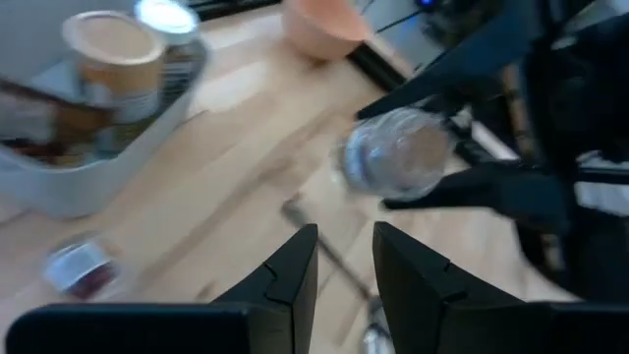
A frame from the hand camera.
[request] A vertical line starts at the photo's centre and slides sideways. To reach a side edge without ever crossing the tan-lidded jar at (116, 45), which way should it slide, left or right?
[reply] right
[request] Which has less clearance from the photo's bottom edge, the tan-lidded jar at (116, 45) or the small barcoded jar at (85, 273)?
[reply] the small barcoded jar
